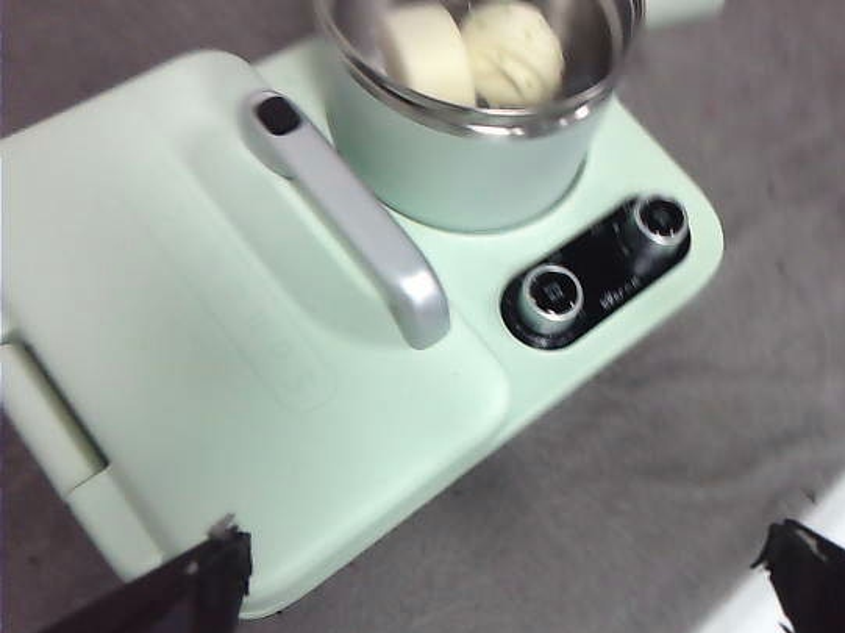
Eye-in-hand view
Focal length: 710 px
Which way, and how far, should the hand shift sideways to be centered on the plain bun at [424, 46]? A rough figure will do. Left by 4 centimetres
Find the distance between the plain bun at [424, 46] and the camera. A rough figure will do. 35 centimetres
What is the remaining forward travel for the fingers to reach the ridged bun at [514, 49]? A rough figure will do. 30 centimetres
In the hand cam, gripper up or down to aim squarely at the plain bun at [424, 46]? Up
